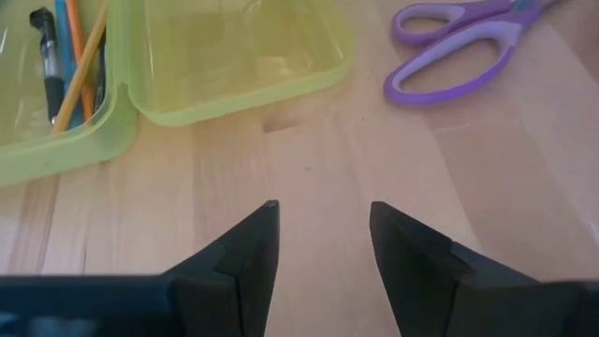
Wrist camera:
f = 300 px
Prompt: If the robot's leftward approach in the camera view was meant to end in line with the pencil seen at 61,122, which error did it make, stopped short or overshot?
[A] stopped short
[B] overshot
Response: [A] stopped short

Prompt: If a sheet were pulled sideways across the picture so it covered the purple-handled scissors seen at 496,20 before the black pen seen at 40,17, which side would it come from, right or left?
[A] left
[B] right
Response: [B] right

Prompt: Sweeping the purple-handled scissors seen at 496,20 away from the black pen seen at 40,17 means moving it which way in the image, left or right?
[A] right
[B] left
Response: [A] right

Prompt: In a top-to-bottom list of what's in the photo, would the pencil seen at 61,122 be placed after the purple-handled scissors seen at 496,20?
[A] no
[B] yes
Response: [B] yes

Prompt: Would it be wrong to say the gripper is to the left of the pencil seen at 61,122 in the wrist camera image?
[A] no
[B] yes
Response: [B] yes

